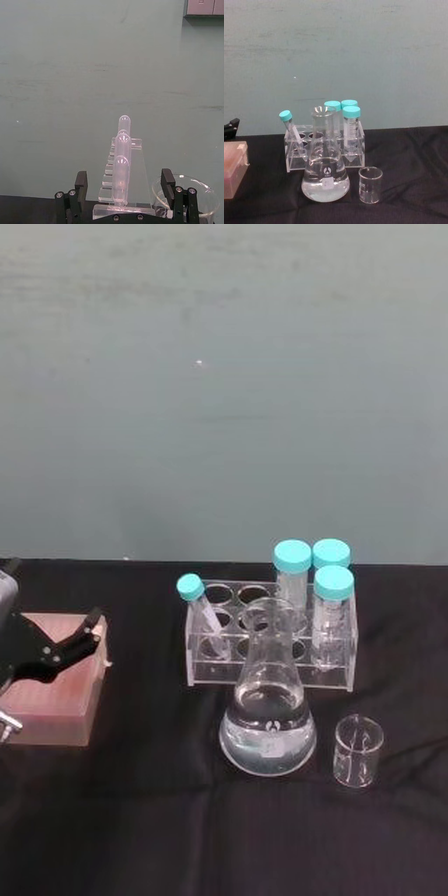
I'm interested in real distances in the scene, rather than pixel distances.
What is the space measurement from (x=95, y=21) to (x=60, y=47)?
0.157 m

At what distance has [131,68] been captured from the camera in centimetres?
67.4

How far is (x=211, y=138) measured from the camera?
2.346 ft

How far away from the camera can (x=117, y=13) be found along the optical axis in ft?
2.093

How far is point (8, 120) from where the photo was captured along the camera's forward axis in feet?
2.512

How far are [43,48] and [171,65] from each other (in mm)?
476

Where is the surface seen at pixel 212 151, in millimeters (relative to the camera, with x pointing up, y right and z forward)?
(-160, 407, 731)

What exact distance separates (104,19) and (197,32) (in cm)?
32.8

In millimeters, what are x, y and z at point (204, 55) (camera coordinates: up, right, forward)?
(203, 330, 646)

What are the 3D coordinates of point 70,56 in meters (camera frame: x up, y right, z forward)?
(0.205, -0.152, 0.682)

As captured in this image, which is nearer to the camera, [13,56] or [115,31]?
[115,31]

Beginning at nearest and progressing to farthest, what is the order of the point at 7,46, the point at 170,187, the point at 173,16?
the point at 170,187 → the point at 173,16 → the point at 7,46

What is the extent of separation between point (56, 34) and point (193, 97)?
0.555 m

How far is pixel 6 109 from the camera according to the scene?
755 mm

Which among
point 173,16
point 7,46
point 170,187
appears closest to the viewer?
point 170,187

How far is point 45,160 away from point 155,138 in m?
0.481

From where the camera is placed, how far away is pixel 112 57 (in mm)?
671

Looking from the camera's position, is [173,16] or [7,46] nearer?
[173,16]

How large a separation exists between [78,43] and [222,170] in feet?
2.522

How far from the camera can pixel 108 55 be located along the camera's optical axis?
2.198ft

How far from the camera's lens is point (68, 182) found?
82.7cm

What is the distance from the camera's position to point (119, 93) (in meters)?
0.701

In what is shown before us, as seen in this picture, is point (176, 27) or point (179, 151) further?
point (179, 151)
